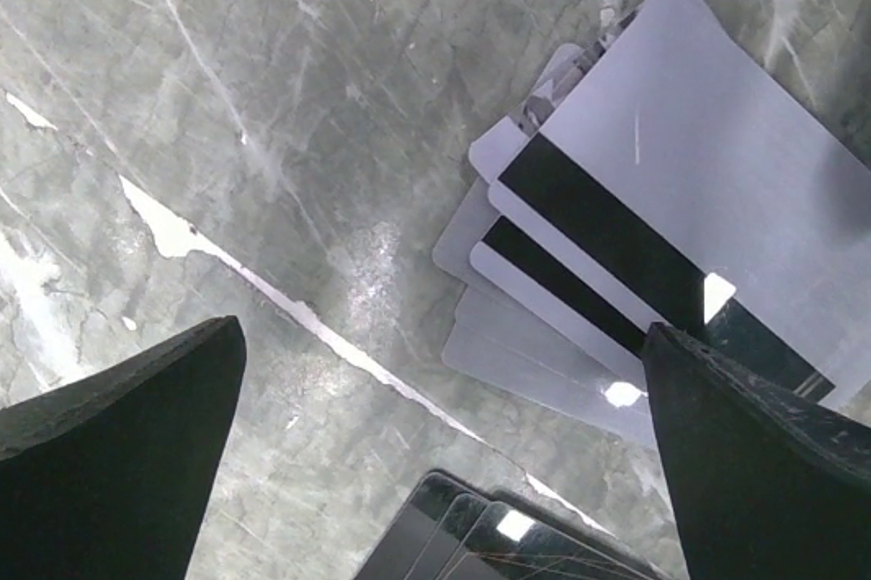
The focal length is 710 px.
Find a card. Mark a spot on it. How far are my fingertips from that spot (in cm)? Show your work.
Where the fingertips would meet: at (441, 337), depth ≈ 14.9 cm
Card: at (682, 180), depth ≈ 14.3 cm
Ahead = object depth - fingertip depth = 14.3 - 14.9 = -0.6 cm
Right of the fingertips ≈ 4.9 cm
Down from the fingertips ≈ -3.2 cm
Total distance = √(ahead² + right² + down²) = √((-0.6)² + 4.9² + (-3.2)²) = 5.9 cm
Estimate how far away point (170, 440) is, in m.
0.114
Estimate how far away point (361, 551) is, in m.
0.180
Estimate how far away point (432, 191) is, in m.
0.151
